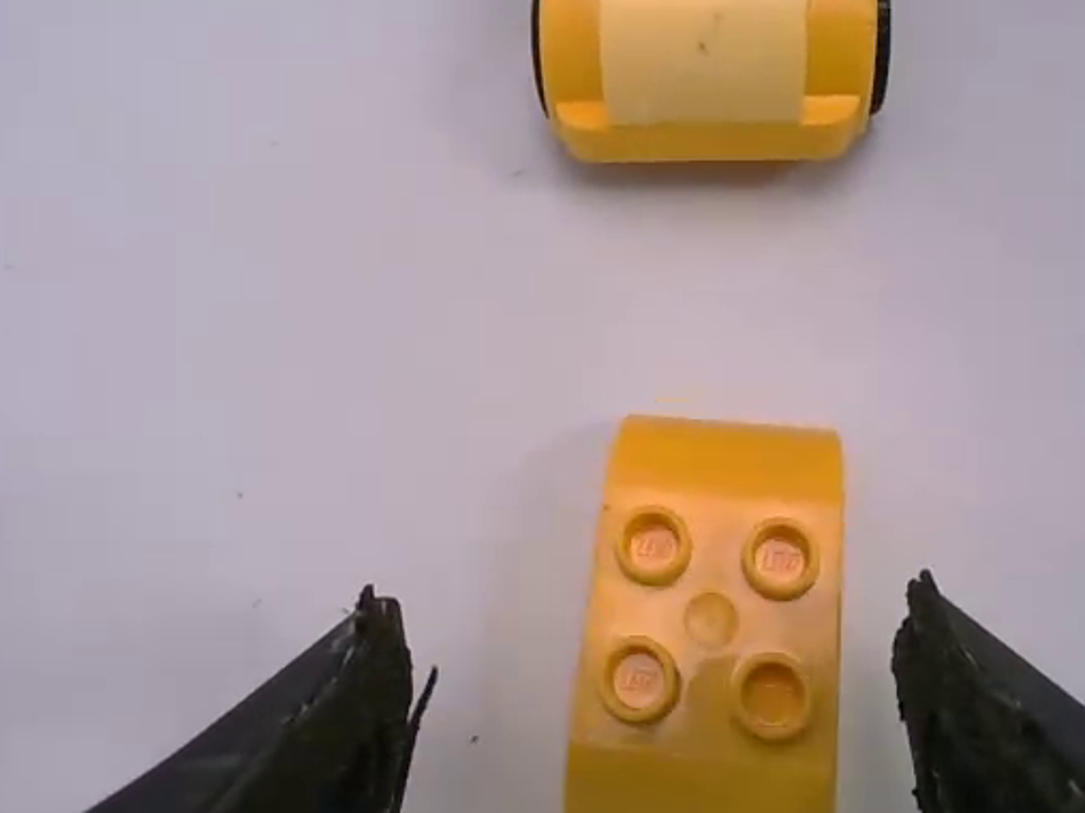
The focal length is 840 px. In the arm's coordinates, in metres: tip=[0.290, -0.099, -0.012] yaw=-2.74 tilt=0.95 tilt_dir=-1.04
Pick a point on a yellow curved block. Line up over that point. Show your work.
Yellow curved block: at (703, 734)
Where the gripper would land: (651, 651)
Offset right in the picture ~ 0.006 m
Offset up in the picture ~ -0.009 m
Picture right, in the arm's axes = (cos(yaw), sin(yaw)) = (cos(-2.74), sin(-2.74)) = (-0.920, -0.391)
Picture up, in the arm's axes = (-sin(yaw), cos(yaw)) = (0.391, -0.920)
Move = offset right * picture right + offset up * picture up = 0.006 * (-0.920, -0.391) + (-0.009) * (0.391, -0.920) = (-0.009, 0.006) m
Target = tip + move = (0.290, -0.099) + (-0.009, 0.006) = (0.281, -0.093) m
Length of the move = sqrt((-0.009)**2 + 0.006**2) = 0.011 m
Lined up before moving (within 0.02 m)? 0.011 < 0.02, so yes
